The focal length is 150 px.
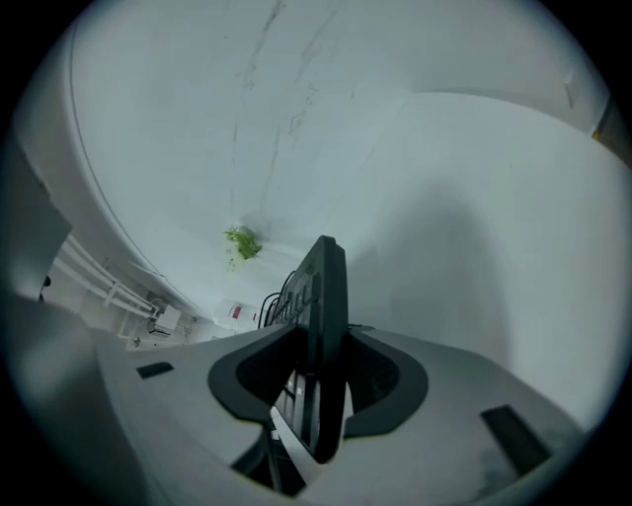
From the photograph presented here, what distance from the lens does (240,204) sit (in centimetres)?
45.3

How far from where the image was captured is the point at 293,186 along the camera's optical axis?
39.1 centimetres

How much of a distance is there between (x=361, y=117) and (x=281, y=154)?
0.202 meters

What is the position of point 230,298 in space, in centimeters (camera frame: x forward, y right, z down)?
(141.4, -92.4, 50.0)

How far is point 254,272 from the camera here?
82.8 cm

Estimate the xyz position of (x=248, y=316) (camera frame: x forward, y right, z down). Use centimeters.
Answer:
(147.7, -76.1, 71.3)

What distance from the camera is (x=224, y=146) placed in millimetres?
304

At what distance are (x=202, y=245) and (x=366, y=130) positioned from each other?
85.4 centimetres

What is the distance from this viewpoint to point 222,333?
13.534ft

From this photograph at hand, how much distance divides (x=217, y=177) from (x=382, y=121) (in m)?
0.464

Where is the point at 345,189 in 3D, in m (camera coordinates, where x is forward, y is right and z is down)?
(0.385, 0.075, -0.171)

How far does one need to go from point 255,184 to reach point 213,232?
35.5 centimetres

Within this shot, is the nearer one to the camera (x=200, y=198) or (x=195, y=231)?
(x=200, y=198)

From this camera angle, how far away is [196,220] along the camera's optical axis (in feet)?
1.738

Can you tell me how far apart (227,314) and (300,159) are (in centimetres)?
158.2

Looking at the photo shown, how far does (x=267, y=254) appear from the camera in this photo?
669 mm

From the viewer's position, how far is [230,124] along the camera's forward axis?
25.9 centimetres

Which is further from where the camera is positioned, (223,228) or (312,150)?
(223,228)

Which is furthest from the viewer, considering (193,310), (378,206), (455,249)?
(193,310)

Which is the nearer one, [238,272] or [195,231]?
[195,231]

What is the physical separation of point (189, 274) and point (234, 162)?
1.224 m

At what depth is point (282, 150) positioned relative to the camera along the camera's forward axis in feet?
1.034

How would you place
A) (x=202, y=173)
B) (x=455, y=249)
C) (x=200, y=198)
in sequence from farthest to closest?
(x=200, y=198) > (x=202, y=173) > (x=455, y=249)
